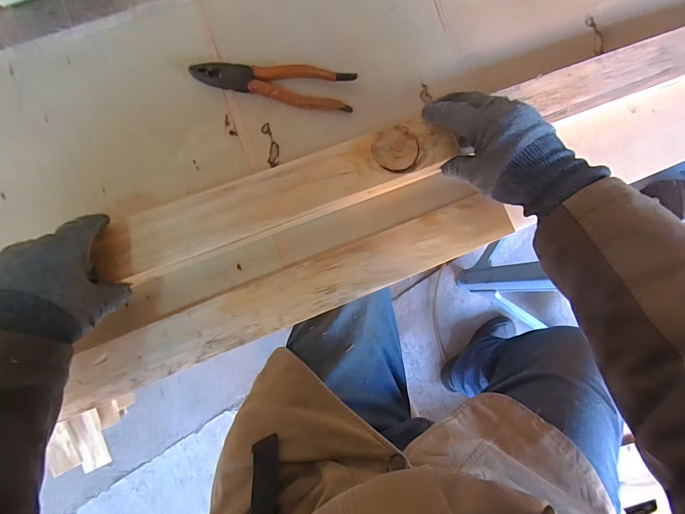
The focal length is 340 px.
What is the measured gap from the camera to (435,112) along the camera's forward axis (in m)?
0.357

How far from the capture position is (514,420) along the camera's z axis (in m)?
0.452

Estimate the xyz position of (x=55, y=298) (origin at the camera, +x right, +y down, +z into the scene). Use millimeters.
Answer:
(-235, 34, 275)

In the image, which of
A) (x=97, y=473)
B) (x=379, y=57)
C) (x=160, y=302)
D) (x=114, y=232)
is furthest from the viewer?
(x=97, y=473)

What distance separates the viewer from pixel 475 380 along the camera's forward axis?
31.36 inches

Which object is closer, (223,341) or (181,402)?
(223,341)

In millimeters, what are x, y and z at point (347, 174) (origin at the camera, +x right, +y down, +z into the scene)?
(5, -90, 368)

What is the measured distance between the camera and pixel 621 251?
263 mm

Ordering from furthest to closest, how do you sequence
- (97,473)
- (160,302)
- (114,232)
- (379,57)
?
(97,473) → (379,57) → (160,302) → (114,232)

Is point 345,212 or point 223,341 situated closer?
point 223,341

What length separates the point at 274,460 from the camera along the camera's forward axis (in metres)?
0.375

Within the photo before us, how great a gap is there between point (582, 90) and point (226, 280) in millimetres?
486

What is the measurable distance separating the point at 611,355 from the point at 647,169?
1.030 ft

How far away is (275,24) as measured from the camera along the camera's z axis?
1.402ft

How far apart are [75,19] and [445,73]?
454 millimetres

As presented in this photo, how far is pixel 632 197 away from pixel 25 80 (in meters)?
0.652

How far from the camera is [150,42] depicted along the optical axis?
407 millimetres

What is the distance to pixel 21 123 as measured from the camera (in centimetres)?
39.6

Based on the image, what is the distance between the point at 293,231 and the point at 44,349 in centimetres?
24.9

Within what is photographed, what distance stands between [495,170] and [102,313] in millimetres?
395

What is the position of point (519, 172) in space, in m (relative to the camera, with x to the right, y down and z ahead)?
(0.161, -0.077, 0.307)

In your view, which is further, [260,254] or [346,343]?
[346,343]

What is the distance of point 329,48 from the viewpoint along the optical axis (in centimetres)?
42.7
